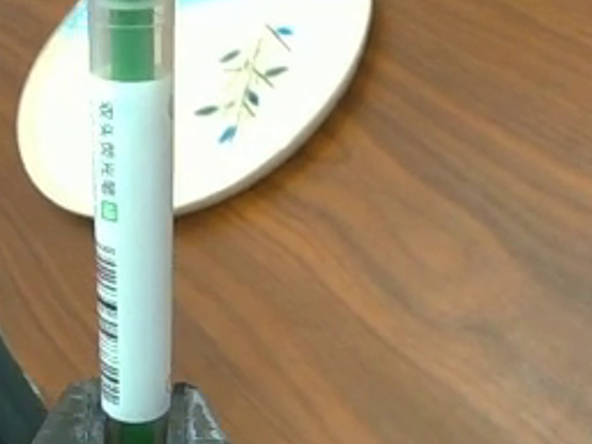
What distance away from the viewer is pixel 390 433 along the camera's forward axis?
345 mm

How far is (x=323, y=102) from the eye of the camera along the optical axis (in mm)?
432

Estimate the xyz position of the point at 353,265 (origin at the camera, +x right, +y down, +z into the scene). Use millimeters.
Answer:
(23, 19, 393)

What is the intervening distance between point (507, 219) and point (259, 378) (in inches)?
4.65

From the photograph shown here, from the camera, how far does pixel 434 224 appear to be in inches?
15.32

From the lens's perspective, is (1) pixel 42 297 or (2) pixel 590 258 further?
(1) pixel 42 297

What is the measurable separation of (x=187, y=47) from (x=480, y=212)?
0.198 meters

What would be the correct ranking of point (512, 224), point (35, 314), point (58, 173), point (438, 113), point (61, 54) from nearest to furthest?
point (512, 224) → point (438, 113) → point (35, 314) → point (58, 173) → point (61, 54)

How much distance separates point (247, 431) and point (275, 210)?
0.108 meters

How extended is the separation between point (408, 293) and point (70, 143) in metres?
0.220

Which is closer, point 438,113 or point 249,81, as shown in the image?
point 438,113

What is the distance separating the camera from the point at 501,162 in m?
0.394

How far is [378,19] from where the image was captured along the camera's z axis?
0.467 meters

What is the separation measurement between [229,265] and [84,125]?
14.2 centimetres

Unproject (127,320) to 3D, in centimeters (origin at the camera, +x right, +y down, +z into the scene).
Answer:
(-2.2, 1.3, 11.6)

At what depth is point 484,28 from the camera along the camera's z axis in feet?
1.435

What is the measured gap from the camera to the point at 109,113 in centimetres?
10.5

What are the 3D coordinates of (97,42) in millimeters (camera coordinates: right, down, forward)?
(-23, -20, 103)

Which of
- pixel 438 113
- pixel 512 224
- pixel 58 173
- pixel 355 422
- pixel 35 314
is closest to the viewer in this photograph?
pixel 355 422

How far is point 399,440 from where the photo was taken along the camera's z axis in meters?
0.343

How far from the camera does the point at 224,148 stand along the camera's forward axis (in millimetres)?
447

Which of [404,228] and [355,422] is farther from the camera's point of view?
[404,228]

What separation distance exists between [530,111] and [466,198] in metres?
0.047
